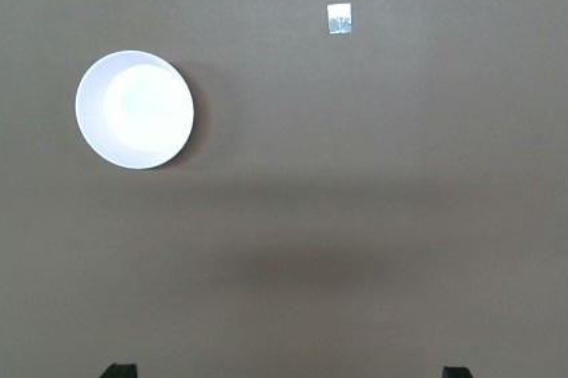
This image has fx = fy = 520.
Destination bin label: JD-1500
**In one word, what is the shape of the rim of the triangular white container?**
Circular

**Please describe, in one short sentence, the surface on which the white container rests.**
The container rests on a plain, greyish-brown flat surface.

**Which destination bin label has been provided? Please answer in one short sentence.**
The destination bin label is JD-1500.

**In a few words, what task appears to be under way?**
Unclear; possibly handling a white container

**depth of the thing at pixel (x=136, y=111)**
56.2 cm

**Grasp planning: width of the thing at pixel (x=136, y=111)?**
12.3 cm

